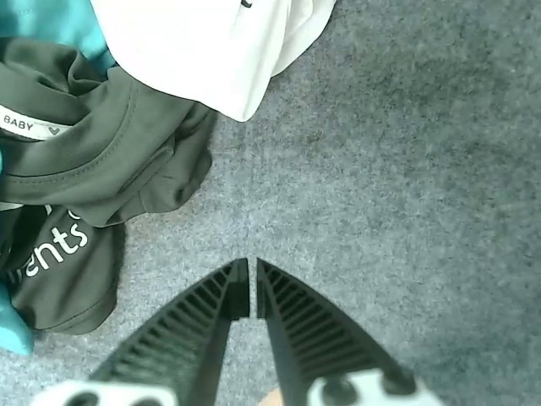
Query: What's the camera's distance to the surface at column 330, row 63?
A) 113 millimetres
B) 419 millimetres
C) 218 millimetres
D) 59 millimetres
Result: C
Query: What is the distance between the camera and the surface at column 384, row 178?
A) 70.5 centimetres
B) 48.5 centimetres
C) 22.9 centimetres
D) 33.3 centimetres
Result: C
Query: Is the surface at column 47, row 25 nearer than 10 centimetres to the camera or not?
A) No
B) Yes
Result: A
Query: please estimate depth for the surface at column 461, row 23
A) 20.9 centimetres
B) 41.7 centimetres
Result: A
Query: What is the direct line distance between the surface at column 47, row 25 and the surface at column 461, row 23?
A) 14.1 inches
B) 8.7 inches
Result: B
